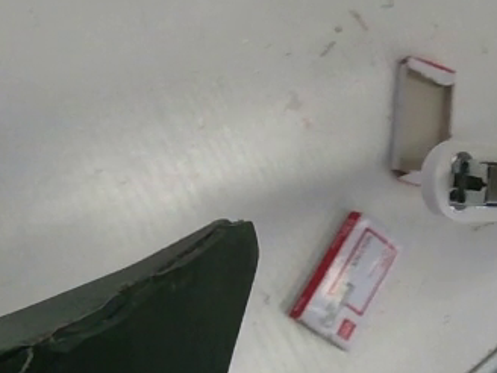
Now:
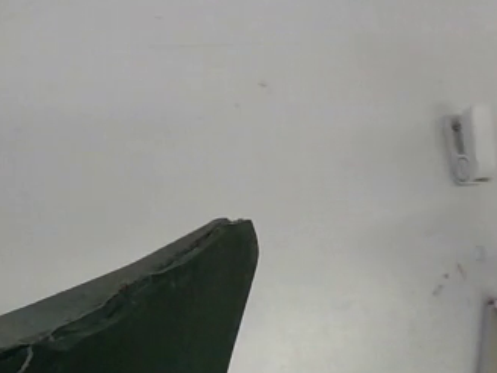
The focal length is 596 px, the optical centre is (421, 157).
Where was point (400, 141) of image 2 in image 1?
out of view
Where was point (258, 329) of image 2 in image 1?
[46, 125]
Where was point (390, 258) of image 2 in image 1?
[250, 9]
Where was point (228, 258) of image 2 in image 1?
on the gripper
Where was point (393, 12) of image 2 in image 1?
out of view
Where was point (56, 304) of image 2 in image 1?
on the gripper
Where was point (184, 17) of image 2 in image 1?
out of view
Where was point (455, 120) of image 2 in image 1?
out of view
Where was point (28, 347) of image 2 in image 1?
on the gripper
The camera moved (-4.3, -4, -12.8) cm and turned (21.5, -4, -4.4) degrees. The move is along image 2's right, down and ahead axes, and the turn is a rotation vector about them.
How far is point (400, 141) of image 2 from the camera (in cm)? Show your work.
Same point in image 1: out of view, so can't triangulate
Depth ~ 50.3 cm
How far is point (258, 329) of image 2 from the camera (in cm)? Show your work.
Same point in image 1: (46, 125)
Lens distortion: too large to triangulate
Depth ~ 39.1 cm
